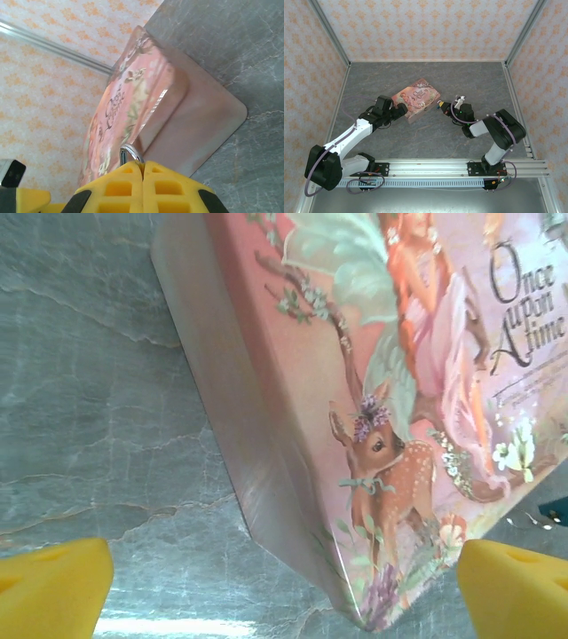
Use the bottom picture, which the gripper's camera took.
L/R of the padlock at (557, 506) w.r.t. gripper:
Right
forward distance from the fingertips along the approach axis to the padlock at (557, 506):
0.22 meters
